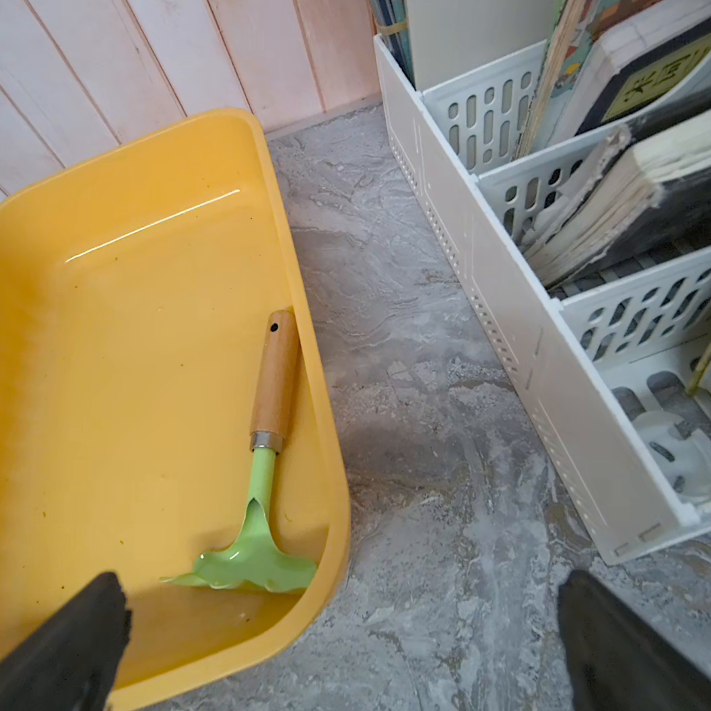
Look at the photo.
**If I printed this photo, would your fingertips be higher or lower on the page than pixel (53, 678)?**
higher

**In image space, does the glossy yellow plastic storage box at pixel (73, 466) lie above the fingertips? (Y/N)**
Y

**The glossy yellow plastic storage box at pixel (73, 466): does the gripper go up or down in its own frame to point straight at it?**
down

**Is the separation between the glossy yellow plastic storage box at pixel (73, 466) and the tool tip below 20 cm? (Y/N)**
N

